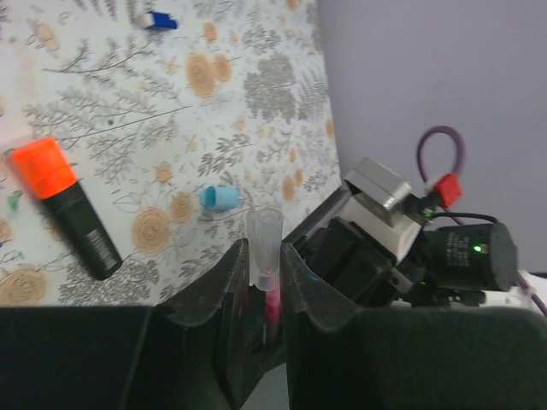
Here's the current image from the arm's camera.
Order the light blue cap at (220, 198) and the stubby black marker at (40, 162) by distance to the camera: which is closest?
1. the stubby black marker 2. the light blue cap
1
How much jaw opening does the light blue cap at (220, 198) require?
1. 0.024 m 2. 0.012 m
1
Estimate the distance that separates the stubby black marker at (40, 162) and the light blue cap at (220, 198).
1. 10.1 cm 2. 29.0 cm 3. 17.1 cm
3
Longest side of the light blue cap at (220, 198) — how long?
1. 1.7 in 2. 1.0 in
1
